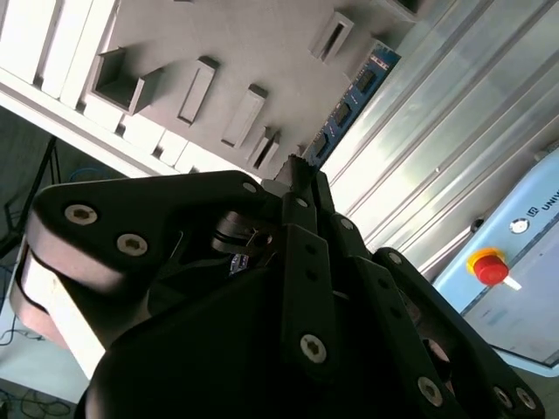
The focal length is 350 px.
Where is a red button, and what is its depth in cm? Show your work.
Pixel: (489, 266)
Opposite edges: (479, 259), (502, 281)
Size in pixels = sqrt((502 - 479)^2 + (281 - 259)^2) = 32 px
True size: about 2.9 cm
Distance = focal length * true size / size in pixels = 350 * 2.9 / 32 = 31.7 cm
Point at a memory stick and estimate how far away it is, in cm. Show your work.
Pixel: (354, 92)
Opposite edges: (312, 164), (389, 49)
Size in pixels = sqrt((389 - 312)^2 + (164 - 49)^2) = 138 px
True size: about 5.9 cm
Distance = focal length * true size / size in pixels = 350 * 5.9 / 138 = 15.0 cm
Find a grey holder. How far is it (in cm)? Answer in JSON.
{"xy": [198, 91], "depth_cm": 29.3}
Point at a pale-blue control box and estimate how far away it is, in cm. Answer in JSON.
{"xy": [515, 305], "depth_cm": 38.5}
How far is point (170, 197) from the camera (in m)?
0.09
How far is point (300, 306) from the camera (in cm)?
7.5
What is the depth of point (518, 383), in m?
0.09
